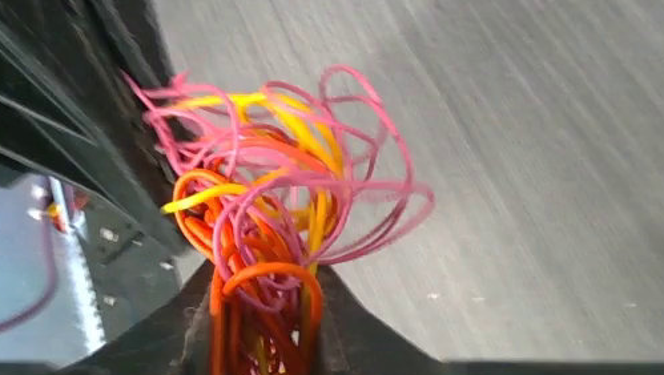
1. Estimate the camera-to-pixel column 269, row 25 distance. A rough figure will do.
15 in
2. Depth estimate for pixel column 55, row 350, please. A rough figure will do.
19 in
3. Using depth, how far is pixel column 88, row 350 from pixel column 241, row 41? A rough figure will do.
11 in
